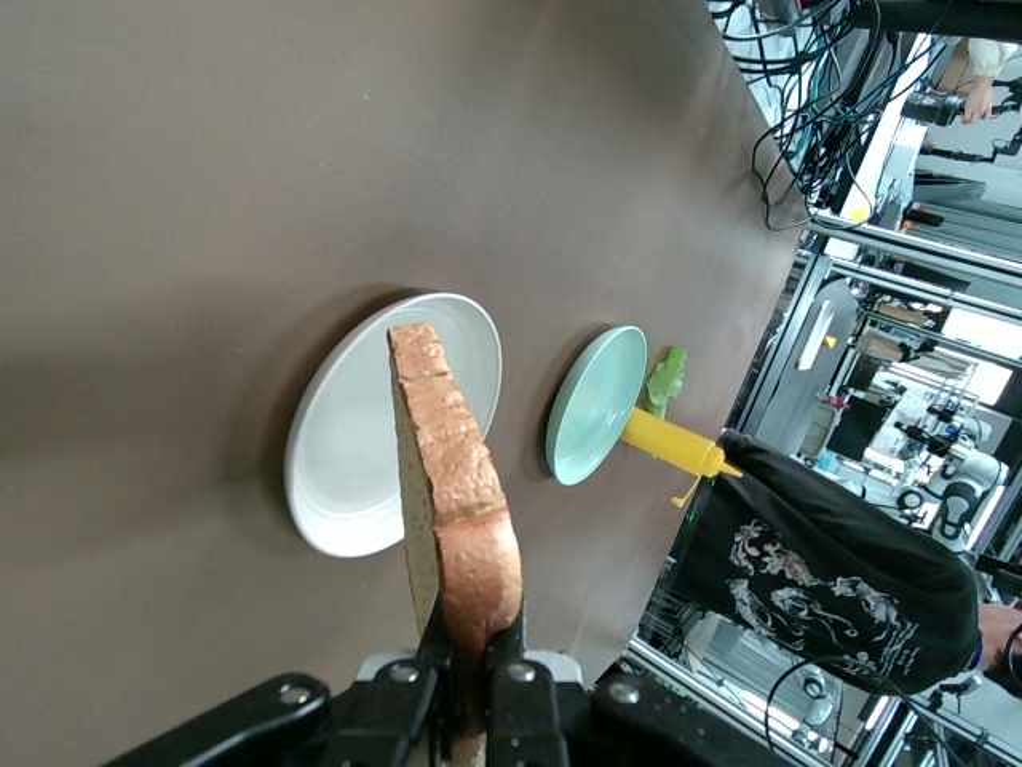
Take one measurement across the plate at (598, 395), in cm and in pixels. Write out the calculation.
True size ≈ 19.0 cm
Edges: (557, 477), (632, 327)
Apparent size = √((632 - 557)² + (477 - 327)²) = 168 px
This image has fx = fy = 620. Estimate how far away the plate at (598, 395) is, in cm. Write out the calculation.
Depth = focal length × true size / apparent size = 620 × 19.0 / 168 = 70.1 cm
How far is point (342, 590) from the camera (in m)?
0.48
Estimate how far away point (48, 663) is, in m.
0.31
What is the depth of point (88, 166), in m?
0.24
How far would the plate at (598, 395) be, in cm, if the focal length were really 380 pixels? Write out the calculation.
Depth = focal length × true size / apparent size = 380 × 19.0 / 168 = 43.0 cm
